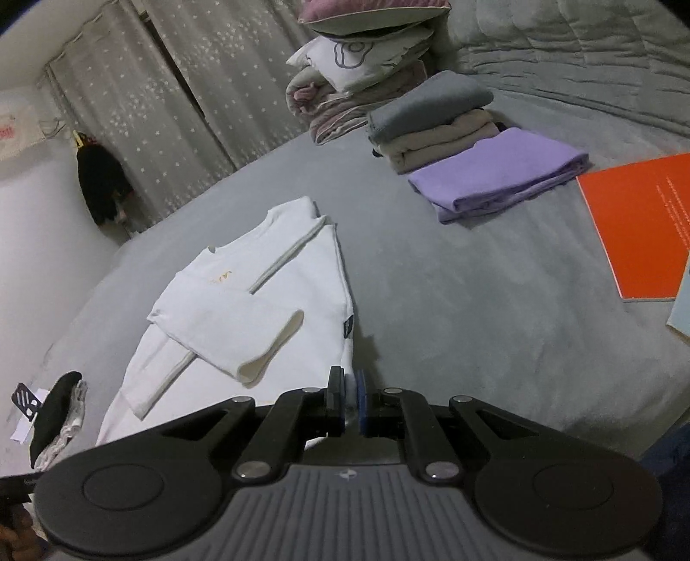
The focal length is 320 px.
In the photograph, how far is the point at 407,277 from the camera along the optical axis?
27.8 cm

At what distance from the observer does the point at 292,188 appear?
0.690 meters

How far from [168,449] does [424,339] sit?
185mm

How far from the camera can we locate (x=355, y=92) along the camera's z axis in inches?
33.08

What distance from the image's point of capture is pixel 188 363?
333mm

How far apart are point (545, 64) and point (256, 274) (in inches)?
24.71

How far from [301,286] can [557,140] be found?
38.4 cm

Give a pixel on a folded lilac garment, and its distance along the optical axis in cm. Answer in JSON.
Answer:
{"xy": [500, 177], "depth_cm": 28.8}

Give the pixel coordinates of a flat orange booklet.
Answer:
(643, 225)

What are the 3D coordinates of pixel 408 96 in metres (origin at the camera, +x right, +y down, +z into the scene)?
(0.102, -0.341, 0.456)

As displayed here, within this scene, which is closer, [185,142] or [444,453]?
[444,453]

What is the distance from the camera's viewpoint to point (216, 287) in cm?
42.6

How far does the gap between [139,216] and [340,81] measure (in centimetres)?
250.5

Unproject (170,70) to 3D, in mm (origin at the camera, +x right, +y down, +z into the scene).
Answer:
(-1434, -1859, 1817)

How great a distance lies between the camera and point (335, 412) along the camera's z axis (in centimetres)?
9.3

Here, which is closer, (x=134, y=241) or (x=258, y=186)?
(x=258, y=186)

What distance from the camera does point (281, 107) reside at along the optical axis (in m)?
2.177

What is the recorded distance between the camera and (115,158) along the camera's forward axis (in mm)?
2118

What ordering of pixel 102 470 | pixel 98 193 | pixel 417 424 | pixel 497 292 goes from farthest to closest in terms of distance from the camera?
pixel 98 193, pixel 497 292, pixel 417 424, pixel 102 470
